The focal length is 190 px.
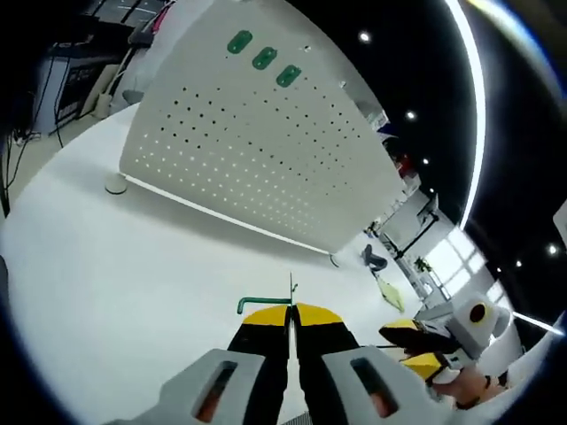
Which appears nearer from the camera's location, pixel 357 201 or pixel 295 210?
pixel 295 210

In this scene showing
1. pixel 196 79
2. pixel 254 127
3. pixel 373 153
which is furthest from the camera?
pixel 373 153

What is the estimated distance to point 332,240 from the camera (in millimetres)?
619

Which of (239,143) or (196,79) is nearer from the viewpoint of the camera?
(196,79)

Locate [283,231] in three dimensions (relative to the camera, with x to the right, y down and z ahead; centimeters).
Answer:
(-1.1, 4.0, 50.7)

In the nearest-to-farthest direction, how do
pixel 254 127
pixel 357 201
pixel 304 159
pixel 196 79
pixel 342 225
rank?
pixel 196 79 → pixel 254 127 → pixel 304 159 → pixel 357 201 → pixel 342 225

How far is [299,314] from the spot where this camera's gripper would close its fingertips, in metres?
0.037

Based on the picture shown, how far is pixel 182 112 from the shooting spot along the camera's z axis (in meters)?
0.234

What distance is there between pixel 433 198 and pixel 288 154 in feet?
6.570

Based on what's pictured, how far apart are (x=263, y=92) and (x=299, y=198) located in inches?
10.05

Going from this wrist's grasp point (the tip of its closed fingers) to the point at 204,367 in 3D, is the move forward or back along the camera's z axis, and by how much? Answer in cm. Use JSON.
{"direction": "back", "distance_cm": 8.0}

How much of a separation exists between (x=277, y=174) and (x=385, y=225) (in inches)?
204.93

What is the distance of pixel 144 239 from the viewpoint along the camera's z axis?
227 millimetres

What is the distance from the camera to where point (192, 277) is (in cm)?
25.0

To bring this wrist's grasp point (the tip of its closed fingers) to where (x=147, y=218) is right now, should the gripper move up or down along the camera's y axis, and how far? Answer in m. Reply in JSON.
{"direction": "up", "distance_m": 0.048}

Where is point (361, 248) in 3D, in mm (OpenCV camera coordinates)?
(445, 192, 1073)

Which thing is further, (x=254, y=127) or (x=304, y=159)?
(x=304, y=159)

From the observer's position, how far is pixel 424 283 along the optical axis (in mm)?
2782

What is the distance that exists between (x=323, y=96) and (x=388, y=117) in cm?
409.7

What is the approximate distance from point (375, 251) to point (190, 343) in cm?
136.8

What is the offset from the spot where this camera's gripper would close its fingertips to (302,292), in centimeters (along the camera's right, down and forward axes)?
(3.6, 12.5, 28.4)

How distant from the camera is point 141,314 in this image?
151mm

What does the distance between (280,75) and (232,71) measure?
0.258 feet

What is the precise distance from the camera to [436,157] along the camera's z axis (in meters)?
3.045

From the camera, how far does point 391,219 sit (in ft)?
15.591

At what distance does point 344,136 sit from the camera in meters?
0.361

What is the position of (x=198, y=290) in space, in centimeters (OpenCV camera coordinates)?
(-13.4, 11.0, 24.1)
